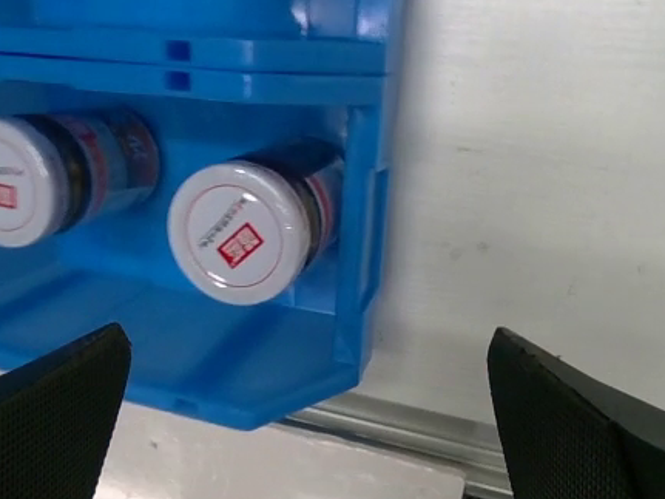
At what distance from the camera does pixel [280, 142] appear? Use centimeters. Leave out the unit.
33.6
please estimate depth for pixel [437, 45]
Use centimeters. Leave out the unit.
30.2
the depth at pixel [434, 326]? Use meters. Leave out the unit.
0.344
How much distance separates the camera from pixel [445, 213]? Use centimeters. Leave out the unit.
32.4
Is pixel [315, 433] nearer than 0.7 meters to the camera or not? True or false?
true
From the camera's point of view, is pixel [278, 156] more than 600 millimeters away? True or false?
false
